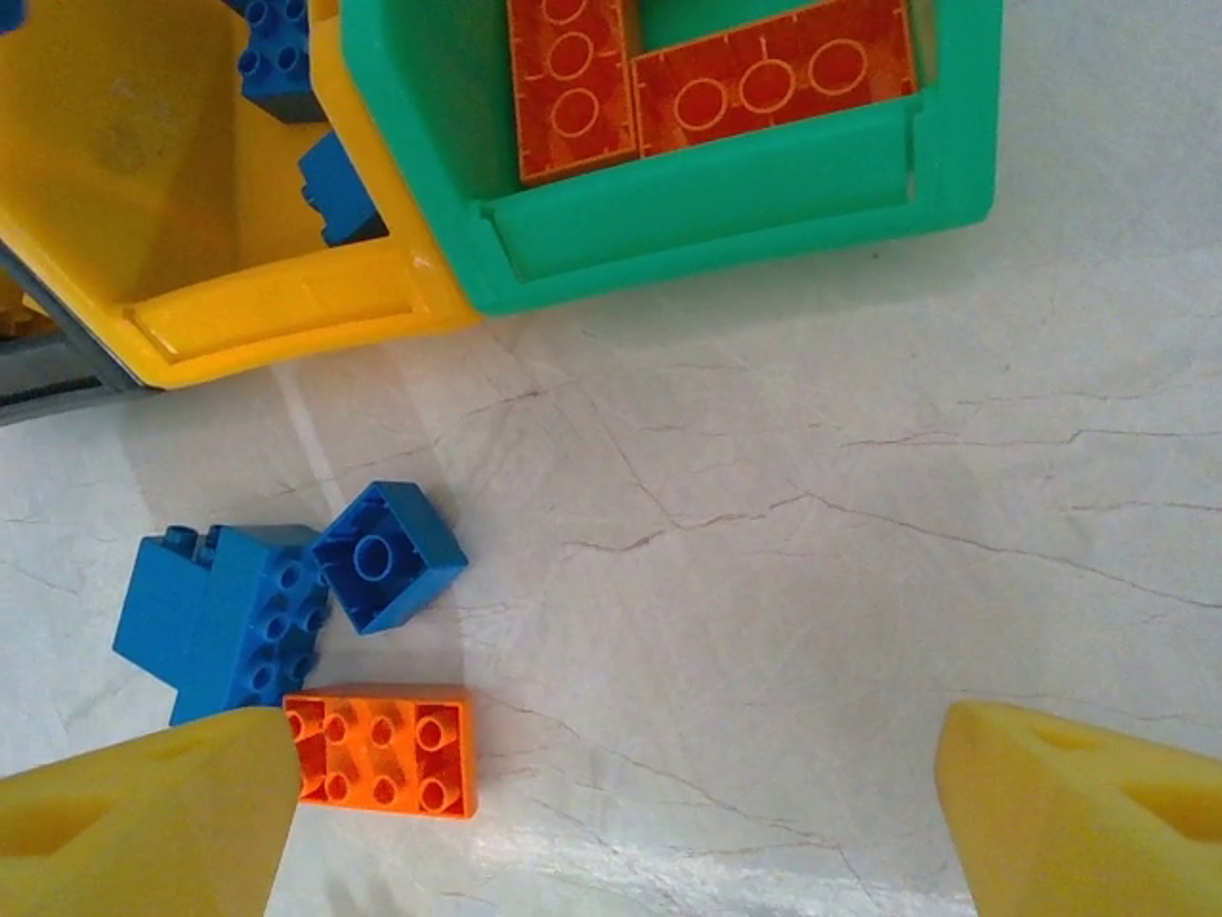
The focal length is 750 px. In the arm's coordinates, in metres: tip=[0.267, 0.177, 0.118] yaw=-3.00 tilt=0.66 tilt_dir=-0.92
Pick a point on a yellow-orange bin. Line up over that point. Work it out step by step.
Yellow-orange bin: pixel (149, 186)
Going straight down, the gripper lands at: (762, 639)
Offset right in the picture ~ -0.180 m
Offset up in the picture ~ 0.137 m
Picture right, in the arm's axes = (cos(yaw), sin(yaw)) = (cos(-3.00), sin(-3.00)) = (-0.990, -0.141)
Picture up, in the arm's axes = (-sin(yaw), cos(yaw)) = (0.141, -0.990)
Move = offset right * picture right + offset up * picture up = -0.180 * (-0.990, -0.141) + 0.137 * (0.141, -0.990) = (0.198, -0.110) m
New position = tip + move = (0.267, 0.177) + (0.198, -0.110) = (0.465, 0.067) m
Distance to move = sqrt(0.198**2 + (-0.110)**2) = 0.227 m
Already lined up (within 0.02 m)? 0.227 >= 0.02, so no
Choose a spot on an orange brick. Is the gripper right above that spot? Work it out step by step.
Orange brick: pixel (837, 56)
Going straight down, the gripper lands at: (762, 639)
Offset right in the picture ~ 0.026 m
Offset up in the picture ~ 0.134 m
Picture right, in the arm's axes = (cos(yaw), sin(yaw)) = (cos(-3.00), sin(-3.00)) = (-0.990, -0.141)
Picture up, in the arm's axes = (-sin(yaw), cos(yaw)) = (0.141, -0.990)
Move = offset right * picture right + offset up * picture up = 0.026 * (-0.990, -0.141) + 0.134 * (0.141, -0.990) = (-0.007, -0.136) m
New position = tip + move = (0.267, 0.177) + (-0.007, -0.136) = (0.260, 0.041) m
Distance to move = sqrt((-0.007)**2 + (-0.136)**2) = 0.136 m
Lined up (within 0.02 m)? 0.136 >= 0.02, so no
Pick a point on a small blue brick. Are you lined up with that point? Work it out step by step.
Small blue brick: pixel (273, 65)
Going straight down, the gripper lands at: (762, 639)
Offset right in the picture ~ -0.144 m
Offset up in the picture ~ 0.176 m
Picture right, in the arm's axes = (cos(yaw), sin(yaw)) = (cos(-3.00), sin(-3.00)) = (-0.990, -0.141)
Picture up, in the arm's axes = (-sin(yaw), cos(yaw)) = (0.141, -0.990)
Move = offset right * picture right + offset up * picture up = -0.144 * (-0.990, -0.141) + 0.176 * (0.141, -0.990) = (0.167, -0.154) m
New position = tip + move = (0.267, 0.177) + (0.167, -0.154) = (0.434, 0.023) m
Distance to move = sqrt(0.167**2 + (-0.154)**2) = 0.227 m
Lined up (within 0.02 m)? 0.227 >= 0.02, so no
